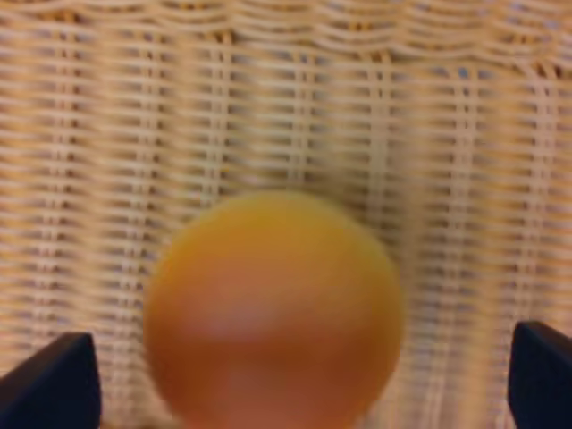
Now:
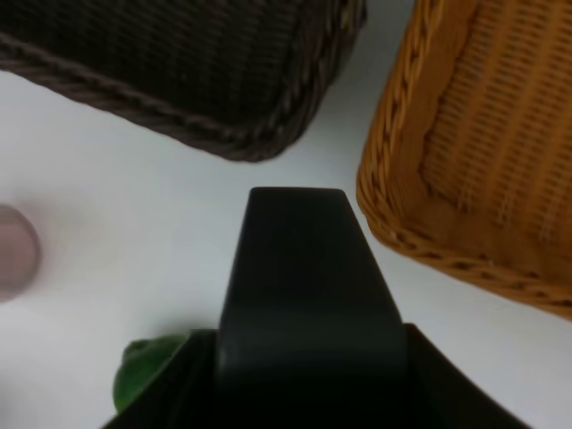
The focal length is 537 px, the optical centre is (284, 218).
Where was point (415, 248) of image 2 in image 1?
out of view
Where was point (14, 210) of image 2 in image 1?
out of view
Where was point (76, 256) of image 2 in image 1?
out of view
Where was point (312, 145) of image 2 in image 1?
out of view
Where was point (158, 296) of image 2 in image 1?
out of view
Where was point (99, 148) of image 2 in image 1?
out of view
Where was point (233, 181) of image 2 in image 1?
out of view
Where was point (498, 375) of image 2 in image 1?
out of view
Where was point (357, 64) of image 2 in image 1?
out of view
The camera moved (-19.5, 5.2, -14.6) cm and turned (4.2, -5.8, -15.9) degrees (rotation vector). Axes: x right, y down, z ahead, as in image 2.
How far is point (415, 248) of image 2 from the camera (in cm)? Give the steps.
Same point in image 1: out of view, so can't triangulate
Depth ≈ 27.8 cm
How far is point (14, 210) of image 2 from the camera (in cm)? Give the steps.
Same point in image 1: out of view, so can't triangulate
Depth ≈ 36.6 cm
